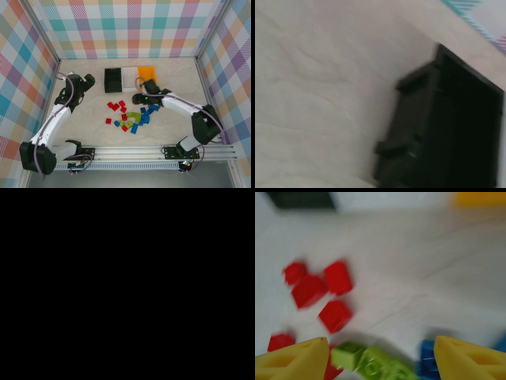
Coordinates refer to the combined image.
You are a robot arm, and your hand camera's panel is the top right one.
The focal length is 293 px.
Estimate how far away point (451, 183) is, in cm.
35.3
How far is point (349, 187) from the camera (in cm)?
30.7
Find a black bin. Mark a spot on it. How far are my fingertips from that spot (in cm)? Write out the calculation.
Where the fingertips would meet: at (383, 187), depth ≈ 9.3 cm
Black bin: at (444, 136), depth ≈ 39.5 cm
Forward = object depth - fingertip depth = 39.5 - 9.3 = 30.2 cm
Right of the fingertips ≈ 8.6 cm
Down from the fingertips ≈ 4.4 cm
Distance = √(forward² + right² + down²) = √(30.2² + 8.6² + 4.4²) = 31.7 cm
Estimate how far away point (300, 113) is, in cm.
30.7
